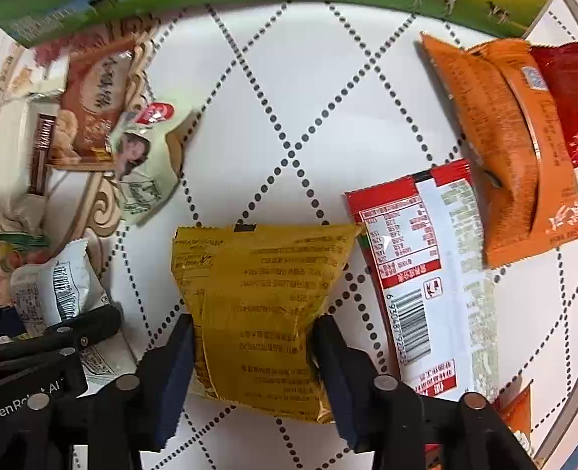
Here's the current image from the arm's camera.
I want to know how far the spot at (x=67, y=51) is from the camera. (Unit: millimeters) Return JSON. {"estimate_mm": 158}
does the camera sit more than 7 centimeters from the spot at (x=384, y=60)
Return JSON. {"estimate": true}
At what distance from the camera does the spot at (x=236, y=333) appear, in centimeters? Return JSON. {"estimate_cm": 10.0}
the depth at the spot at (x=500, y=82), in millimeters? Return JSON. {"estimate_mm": 107}
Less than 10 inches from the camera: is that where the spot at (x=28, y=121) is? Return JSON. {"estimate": true}
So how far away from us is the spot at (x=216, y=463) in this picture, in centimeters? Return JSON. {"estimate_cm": 13.4}
